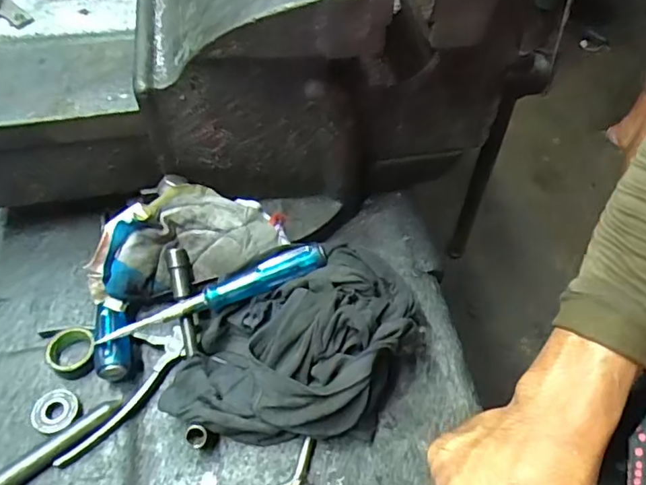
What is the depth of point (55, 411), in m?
0.43
